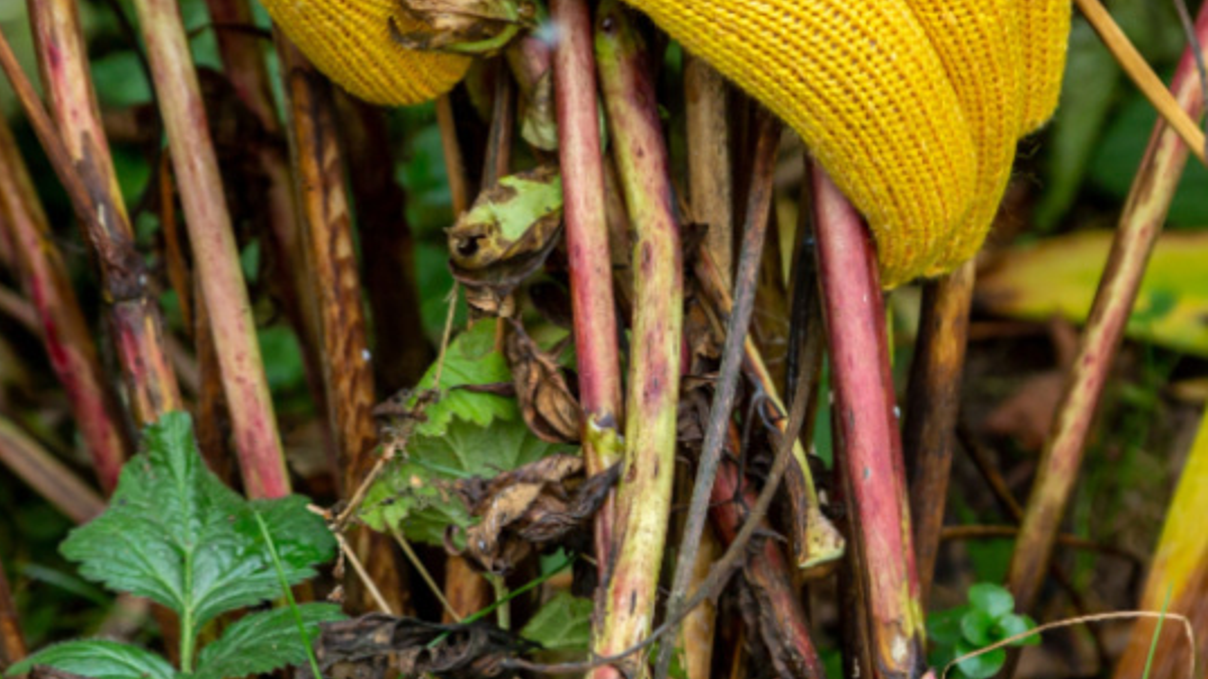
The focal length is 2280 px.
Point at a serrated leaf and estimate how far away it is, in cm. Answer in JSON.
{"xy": [194, 533], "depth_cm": 48.8}
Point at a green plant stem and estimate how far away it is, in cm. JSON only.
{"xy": [637, 500], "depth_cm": 46.2}
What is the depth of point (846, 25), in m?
0.453
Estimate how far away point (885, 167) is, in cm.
46.7
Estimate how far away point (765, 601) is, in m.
0.489
